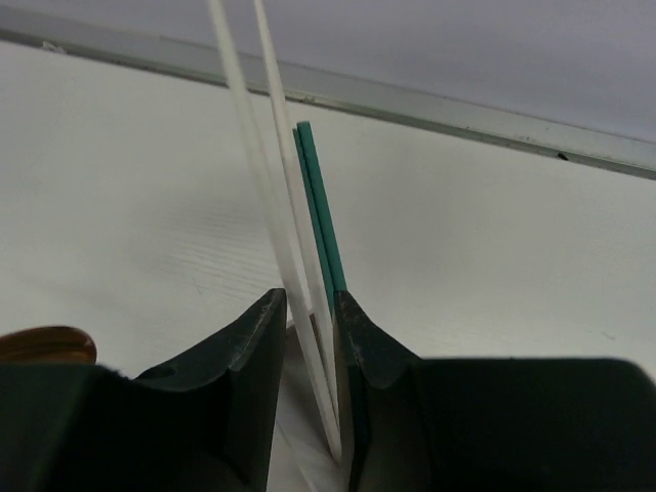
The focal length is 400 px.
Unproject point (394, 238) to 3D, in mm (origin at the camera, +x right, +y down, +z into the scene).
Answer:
(44, -9, 254)

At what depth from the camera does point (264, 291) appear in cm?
24.7

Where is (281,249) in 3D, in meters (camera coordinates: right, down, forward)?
(-0.027, -0.002, 0.250)

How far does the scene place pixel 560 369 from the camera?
3.3 cm

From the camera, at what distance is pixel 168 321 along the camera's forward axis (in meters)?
0.242

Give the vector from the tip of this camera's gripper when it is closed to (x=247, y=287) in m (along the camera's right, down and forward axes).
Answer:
(-0.042, 0.005, 0.098)

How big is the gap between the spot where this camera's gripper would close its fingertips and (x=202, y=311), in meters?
0.118

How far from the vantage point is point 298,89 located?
0.276 m

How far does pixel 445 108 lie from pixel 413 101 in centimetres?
2.2

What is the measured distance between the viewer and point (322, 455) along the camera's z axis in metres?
0.225

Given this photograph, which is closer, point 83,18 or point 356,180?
point 356,180

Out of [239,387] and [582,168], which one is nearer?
[239,387]

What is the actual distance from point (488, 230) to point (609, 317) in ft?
0.298

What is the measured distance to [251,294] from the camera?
0.246 metres

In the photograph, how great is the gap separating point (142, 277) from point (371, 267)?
0.465ft

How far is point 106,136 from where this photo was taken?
265 mm

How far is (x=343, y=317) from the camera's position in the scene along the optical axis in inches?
4.36

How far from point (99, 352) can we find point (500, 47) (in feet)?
0.972

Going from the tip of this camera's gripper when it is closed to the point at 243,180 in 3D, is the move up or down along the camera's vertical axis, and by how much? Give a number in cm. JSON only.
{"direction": "up", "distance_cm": 6.3}

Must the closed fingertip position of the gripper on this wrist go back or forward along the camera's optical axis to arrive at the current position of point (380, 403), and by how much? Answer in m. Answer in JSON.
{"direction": "back", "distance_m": 0.104}

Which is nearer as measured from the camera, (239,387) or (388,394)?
(388,394)

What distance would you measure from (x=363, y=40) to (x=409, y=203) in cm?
10.6

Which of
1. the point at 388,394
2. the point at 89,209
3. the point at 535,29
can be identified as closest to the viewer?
the point at 388,394

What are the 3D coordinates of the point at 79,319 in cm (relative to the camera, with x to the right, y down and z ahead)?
(-14.9, 4.1, 24.1)

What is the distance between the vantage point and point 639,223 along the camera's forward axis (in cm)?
25.8

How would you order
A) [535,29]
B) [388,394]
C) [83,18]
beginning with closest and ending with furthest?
[388,394], [535,29], [83,18]

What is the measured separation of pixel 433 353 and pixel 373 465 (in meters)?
0.190
